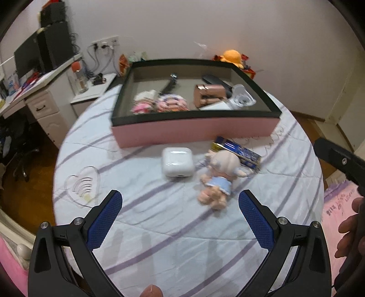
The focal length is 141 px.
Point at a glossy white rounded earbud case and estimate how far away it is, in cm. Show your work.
Location: (178, 161)
Edges: (161, 162), (193, 161)
Size in pixels = sqrt((193 - 161)**2 + (162 - 161)**2) = 32 px
Physical size ~ 4.1 cm
Depth = focal length * physical size / size in pixels = 141 * 4.1 / 32 = 18.1 cm
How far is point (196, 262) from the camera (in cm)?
11.7
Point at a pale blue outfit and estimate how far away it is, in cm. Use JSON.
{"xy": [220, 185], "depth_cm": 15.4}
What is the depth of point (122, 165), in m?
0.188
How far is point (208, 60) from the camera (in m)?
0.320
